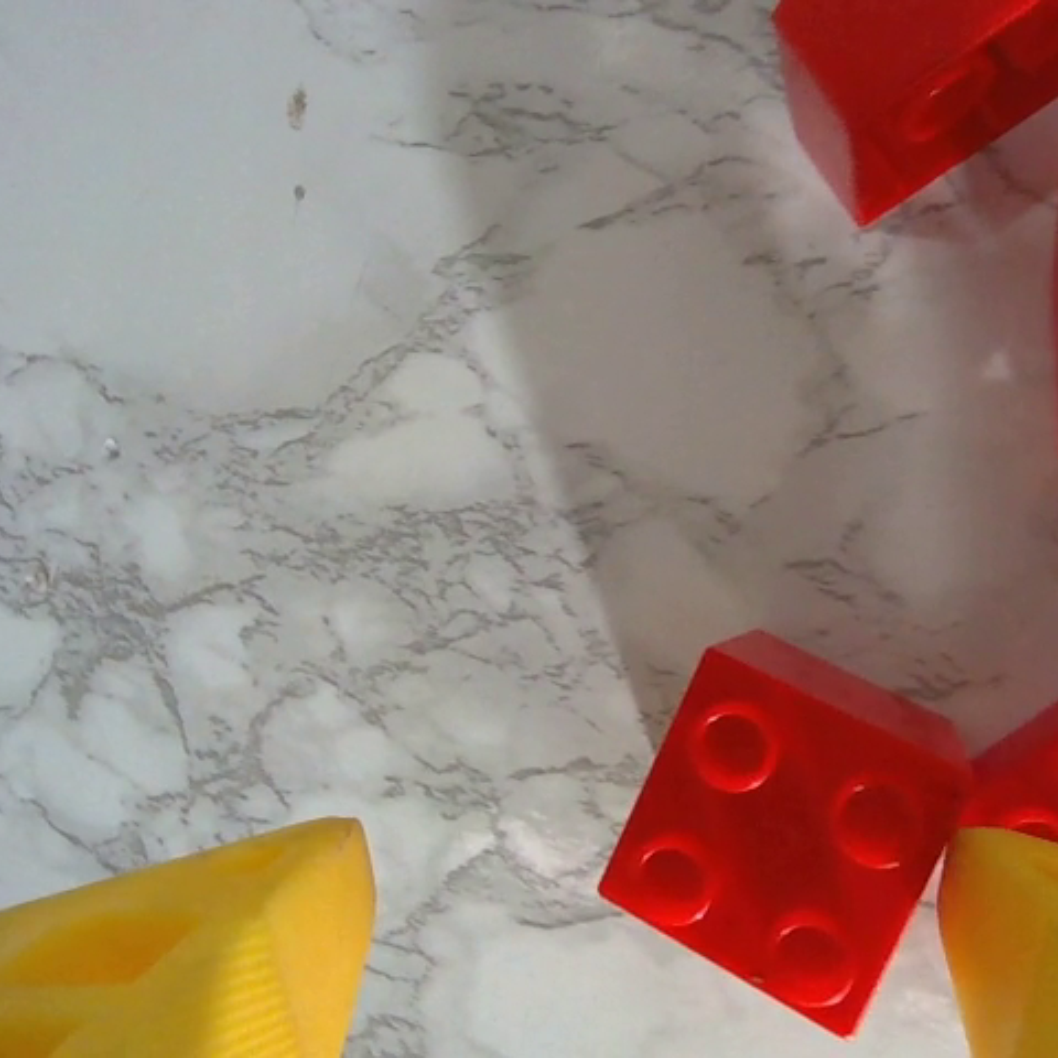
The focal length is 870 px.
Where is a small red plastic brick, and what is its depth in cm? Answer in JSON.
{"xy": [801, 799], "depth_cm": 9.0}
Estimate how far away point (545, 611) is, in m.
0.142
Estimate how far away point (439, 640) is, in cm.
14.7
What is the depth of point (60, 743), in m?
0.167
